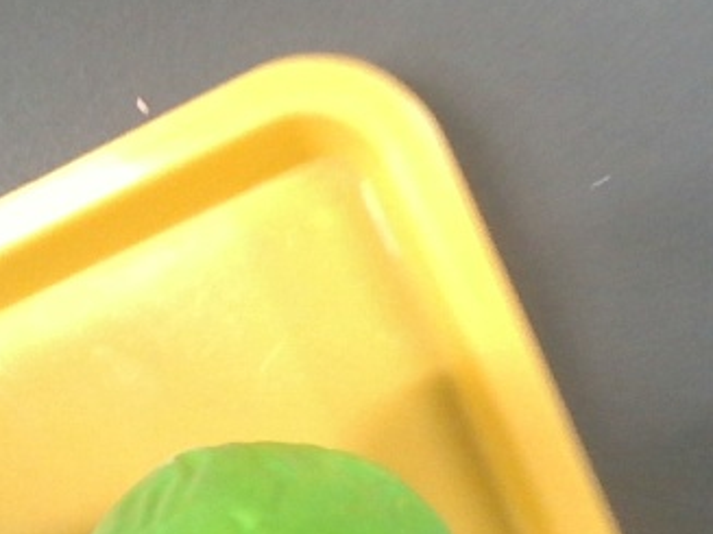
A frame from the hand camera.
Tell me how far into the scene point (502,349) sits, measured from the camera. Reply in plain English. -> Measured from the camera, point (502,349) is 21.6 centimetres away.
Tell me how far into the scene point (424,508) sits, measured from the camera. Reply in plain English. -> Measured from the camera, point (424,508) is 15.4 centimetres away.
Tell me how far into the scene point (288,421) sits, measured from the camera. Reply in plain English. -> Measured from the camera, point (288,421) is 24.4 centimetres away.
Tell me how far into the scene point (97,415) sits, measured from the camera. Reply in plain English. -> Measured from the camera, point (97,415) is 24.6 centimetres away.
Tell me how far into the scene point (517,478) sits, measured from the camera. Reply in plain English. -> Measured from the camera, point (517,478) is 22.7 centimetres away.
